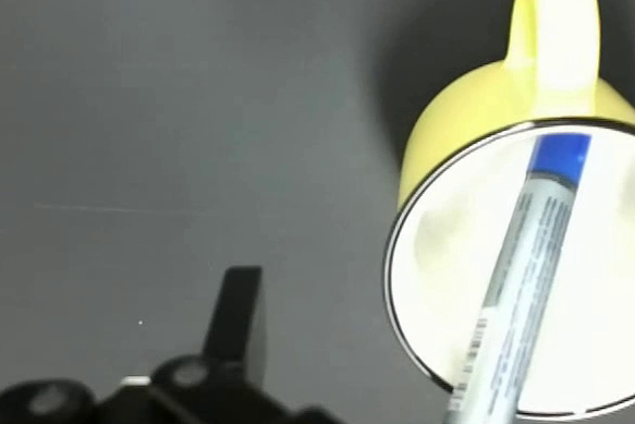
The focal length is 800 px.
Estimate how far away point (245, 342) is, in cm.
12.7
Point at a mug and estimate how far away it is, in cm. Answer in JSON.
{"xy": [467, 117], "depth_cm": 23.5}
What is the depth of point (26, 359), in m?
0.36
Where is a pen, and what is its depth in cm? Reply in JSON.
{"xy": [521, 295], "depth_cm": 21.7}
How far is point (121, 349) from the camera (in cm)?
35.8
